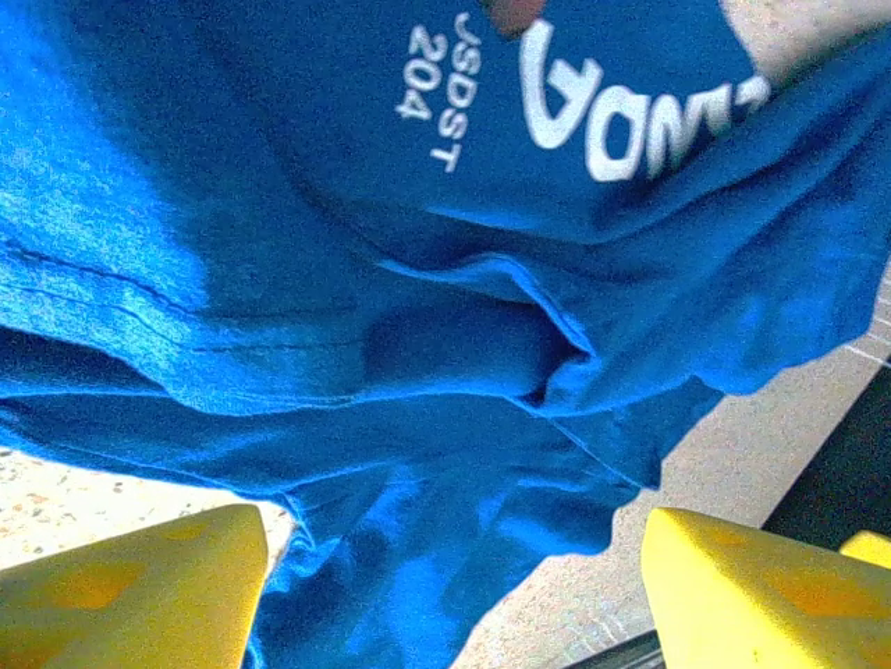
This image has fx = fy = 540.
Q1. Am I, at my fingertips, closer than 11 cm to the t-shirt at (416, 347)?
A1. Yes

